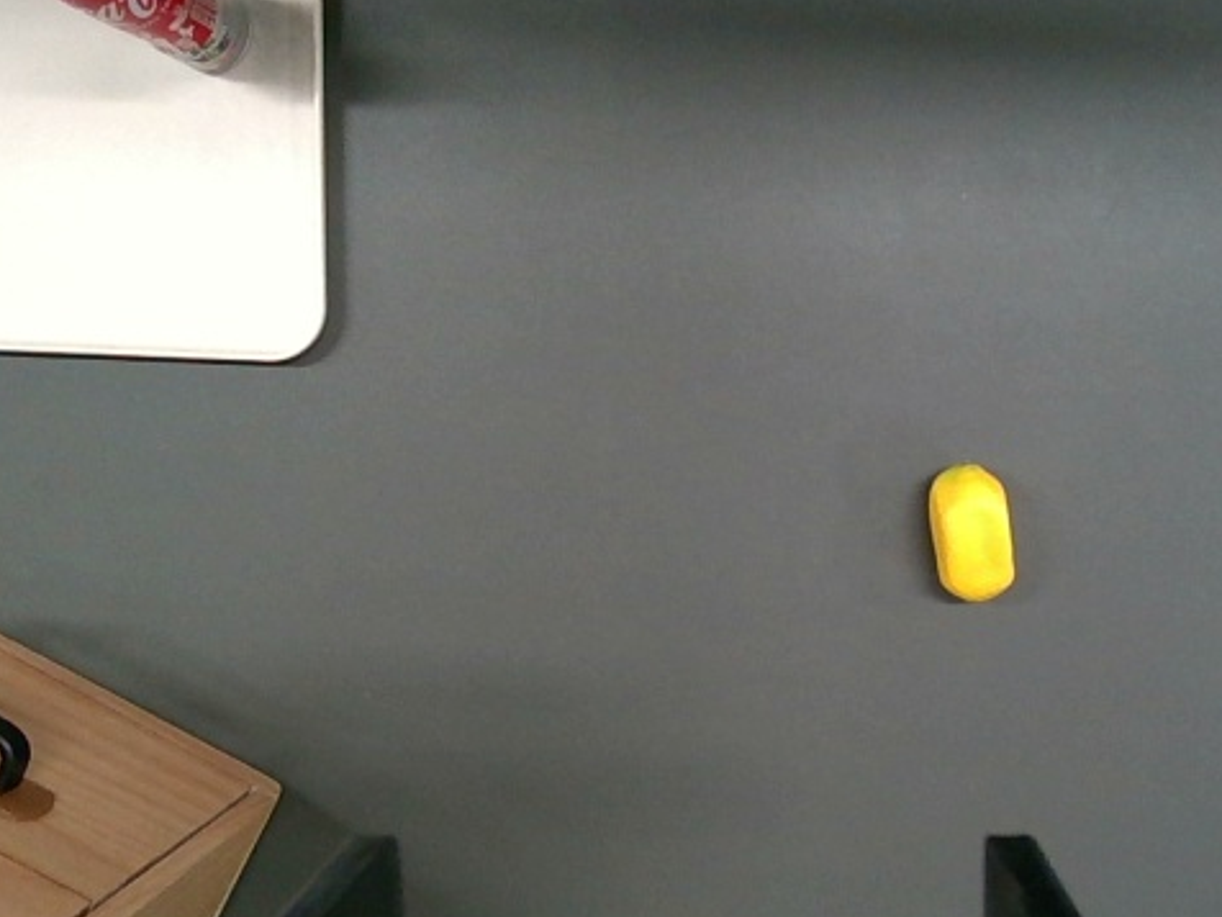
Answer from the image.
length estimate for the lemon (centimeters): 8.5
camera range to the lemon (centimeters): 57.8
the lemon span across (centimeters): 4.9
